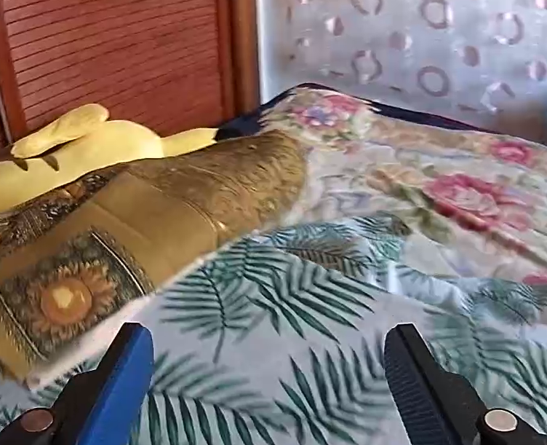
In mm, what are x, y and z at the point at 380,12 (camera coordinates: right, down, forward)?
(475, -930, 1799)

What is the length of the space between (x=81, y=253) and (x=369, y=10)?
189.1 cm

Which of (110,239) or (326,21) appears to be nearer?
(110,239)

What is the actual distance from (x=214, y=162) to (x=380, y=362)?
21.4 centimetres

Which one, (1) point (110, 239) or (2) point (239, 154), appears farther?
(2) point (239, 154)

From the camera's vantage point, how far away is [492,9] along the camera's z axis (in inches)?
60.37

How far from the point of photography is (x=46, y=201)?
14.82 inches

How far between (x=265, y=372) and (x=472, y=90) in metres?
1.84

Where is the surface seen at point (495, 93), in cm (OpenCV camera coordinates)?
(95.7, -55.0, 170.6)

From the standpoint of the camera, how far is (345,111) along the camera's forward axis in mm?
1300

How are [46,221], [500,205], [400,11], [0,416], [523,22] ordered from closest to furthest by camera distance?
[0,416] → [46,221] → [500,205] → [523,22] → [400,11]

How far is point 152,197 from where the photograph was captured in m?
0.35

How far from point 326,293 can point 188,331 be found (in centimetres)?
11.0

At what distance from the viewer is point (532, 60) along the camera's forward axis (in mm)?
1547

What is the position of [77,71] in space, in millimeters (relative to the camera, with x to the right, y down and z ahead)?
(-413, -317, 846)

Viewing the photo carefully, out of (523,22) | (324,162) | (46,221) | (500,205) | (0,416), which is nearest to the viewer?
(0,416)

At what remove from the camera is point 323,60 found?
206.4cm

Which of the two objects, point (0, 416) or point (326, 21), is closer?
point (0, 416)

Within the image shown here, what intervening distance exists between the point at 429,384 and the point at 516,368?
0.24m

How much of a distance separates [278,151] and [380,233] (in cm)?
48.4

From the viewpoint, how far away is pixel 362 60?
1.96 metres

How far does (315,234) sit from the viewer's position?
80.9cm

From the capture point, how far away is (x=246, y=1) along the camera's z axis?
1219 mm
